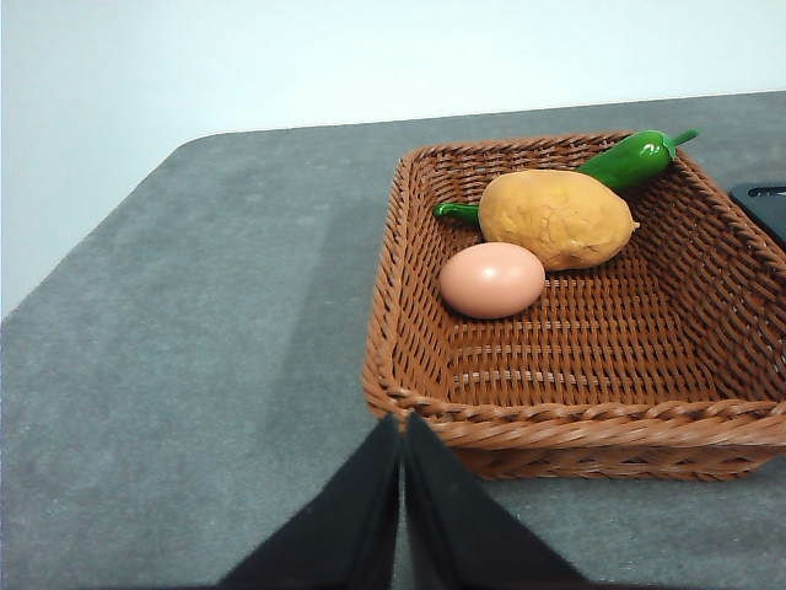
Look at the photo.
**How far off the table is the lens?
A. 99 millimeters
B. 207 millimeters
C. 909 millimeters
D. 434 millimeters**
B

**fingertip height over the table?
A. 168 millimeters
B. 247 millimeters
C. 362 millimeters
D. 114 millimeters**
D

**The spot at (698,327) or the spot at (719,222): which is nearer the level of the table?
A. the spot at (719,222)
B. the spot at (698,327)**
B

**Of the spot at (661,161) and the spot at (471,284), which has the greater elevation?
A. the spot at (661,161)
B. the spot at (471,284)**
A

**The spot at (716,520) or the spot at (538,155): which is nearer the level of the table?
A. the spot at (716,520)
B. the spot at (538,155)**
A

